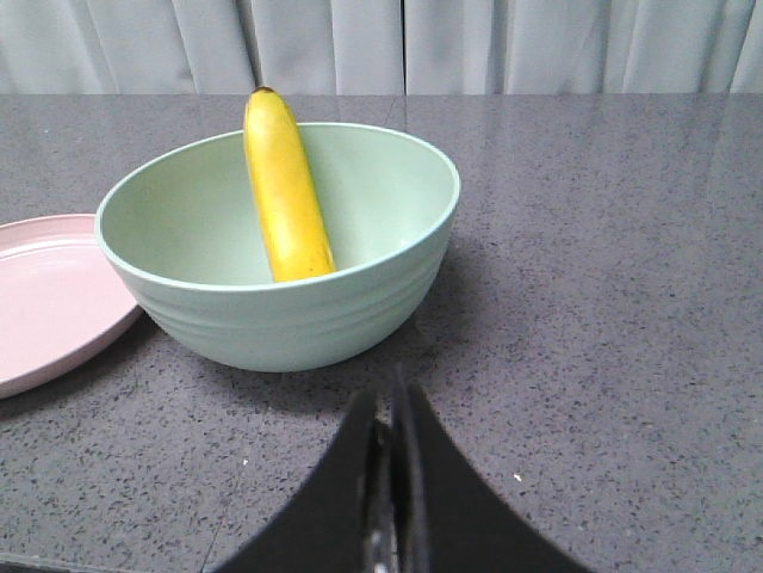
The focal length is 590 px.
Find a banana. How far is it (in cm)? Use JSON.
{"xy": [295, 235], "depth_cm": 35.5}
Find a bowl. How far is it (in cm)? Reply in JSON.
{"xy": [179, 235], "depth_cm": 38.1}
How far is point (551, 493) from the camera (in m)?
0.27
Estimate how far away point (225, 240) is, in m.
0.41
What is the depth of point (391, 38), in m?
0.72
